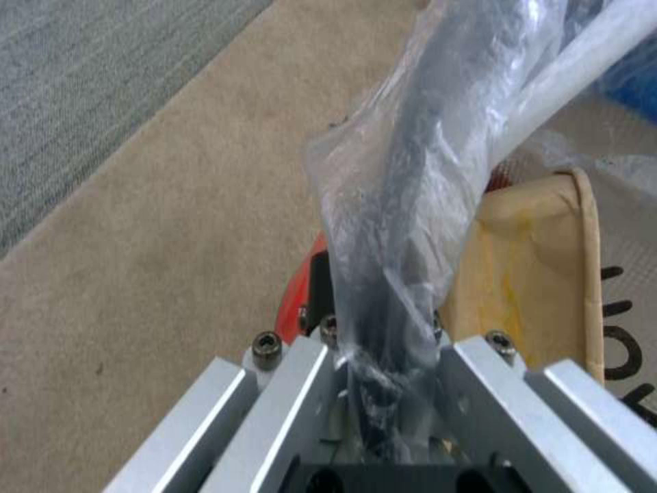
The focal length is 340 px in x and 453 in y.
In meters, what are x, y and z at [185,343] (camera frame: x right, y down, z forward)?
(-0.171, 0.088, 0.398)

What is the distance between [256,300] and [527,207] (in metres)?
0.359

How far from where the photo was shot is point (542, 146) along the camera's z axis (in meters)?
0.162

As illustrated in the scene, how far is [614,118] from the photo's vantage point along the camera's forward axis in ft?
0.496

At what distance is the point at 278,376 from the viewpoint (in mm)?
79

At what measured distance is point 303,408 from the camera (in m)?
0.074

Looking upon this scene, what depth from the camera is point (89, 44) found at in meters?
0.601

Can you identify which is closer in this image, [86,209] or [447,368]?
[447,368]

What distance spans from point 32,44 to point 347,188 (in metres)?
0.729

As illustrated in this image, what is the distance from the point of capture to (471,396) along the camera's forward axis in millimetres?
80

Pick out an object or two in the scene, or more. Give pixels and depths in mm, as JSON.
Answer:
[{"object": "brown carton", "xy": [547, 275], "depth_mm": 144}]

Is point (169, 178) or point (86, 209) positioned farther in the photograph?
point (169, 178)

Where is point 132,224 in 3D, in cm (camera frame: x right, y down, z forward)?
(-26.7, -2.1, 45.3)

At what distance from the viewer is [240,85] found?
0.643 meters

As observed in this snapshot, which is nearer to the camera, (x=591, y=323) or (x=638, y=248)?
(x=591, y=323)

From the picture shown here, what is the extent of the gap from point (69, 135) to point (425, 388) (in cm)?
60.0

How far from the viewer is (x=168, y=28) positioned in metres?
0.678

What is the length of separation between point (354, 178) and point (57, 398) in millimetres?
395
